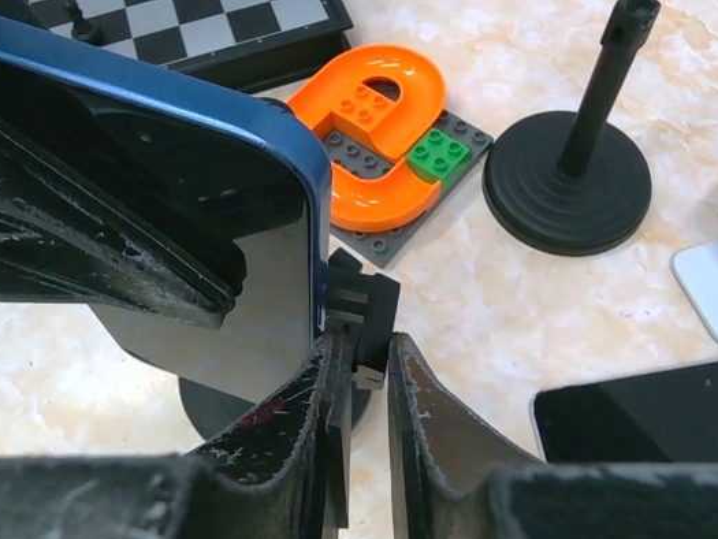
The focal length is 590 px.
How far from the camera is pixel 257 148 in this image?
0.08 metres

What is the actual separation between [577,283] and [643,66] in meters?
0.20

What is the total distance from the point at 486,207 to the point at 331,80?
0.14 m

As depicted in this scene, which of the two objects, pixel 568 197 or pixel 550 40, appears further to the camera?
pixel 550 40

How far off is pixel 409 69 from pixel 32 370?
32.1cm

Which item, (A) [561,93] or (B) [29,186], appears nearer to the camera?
(B) [29,186]

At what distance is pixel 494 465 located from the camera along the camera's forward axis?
7.1 centimetres

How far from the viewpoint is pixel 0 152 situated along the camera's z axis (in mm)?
98

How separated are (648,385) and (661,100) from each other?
0.23 metres

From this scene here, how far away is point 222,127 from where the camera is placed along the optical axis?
0.268ft

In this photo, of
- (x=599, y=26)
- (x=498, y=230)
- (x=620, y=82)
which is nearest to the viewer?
(x=620, y=82)

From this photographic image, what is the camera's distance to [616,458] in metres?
0.32

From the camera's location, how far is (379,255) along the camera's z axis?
15.08 inches

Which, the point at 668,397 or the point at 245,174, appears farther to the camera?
the point at 668,397

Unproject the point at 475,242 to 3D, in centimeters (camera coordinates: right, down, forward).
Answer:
(7.8, -1.8, 39.1)

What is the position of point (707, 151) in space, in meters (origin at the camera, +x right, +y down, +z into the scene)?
(0.251, -0.085, 0.412)

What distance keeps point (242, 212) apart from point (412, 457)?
0.175 ft

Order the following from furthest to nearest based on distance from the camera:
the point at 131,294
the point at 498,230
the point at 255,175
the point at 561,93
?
the point at 561,93, the point at 498,230, the point at 131,294, the point at 255,175

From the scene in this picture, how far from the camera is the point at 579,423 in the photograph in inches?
12.89

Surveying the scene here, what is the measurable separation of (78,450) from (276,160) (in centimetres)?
32.6

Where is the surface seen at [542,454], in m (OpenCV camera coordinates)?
(0.102, 0.103, 0.325)

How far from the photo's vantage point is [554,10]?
0.49 m

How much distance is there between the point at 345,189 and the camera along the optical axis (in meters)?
0.39
